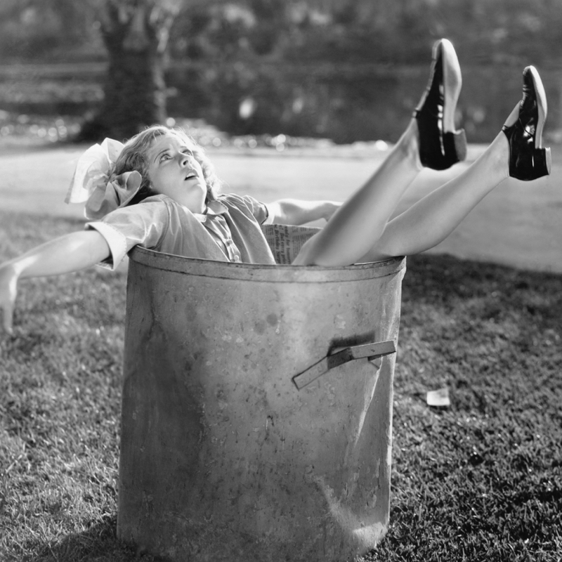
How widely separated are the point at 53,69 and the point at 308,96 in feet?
29.2

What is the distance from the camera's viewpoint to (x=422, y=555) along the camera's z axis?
2287 millimetres

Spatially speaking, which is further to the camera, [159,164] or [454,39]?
[454,39]

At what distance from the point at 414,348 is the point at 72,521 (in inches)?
74.8

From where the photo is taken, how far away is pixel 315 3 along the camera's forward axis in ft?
60.7

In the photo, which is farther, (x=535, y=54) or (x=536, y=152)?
(x=535, y=54)

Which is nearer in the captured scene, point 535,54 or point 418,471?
point 418,471

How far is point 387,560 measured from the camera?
2.24 metres

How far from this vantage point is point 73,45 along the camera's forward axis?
2341cm

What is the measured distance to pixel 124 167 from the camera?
240cm

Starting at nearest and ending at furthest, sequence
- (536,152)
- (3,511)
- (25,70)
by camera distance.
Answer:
(536,152)
(3,511)
(25,70)

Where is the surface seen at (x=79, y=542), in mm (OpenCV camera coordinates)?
(-548, 713, 2289)

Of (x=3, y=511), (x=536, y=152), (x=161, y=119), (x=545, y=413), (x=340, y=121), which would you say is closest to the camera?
(x=536, y=152)

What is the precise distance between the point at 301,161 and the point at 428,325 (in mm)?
5719

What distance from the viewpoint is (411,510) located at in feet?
8.25

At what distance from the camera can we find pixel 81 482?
2627 mm

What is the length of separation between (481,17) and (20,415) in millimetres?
23160

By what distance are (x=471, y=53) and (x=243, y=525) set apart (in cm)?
2370

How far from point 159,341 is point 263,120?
12849mm

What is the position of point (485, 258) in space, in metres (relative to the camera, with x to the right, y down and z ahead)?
(1.31, -0.15, 5.41)

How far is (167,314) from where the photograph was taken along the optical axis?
1.97 m

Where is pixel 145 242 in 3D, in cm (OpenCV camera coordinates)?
(-34, -9, 208)

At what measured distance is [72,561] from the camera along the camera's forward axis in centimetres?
221
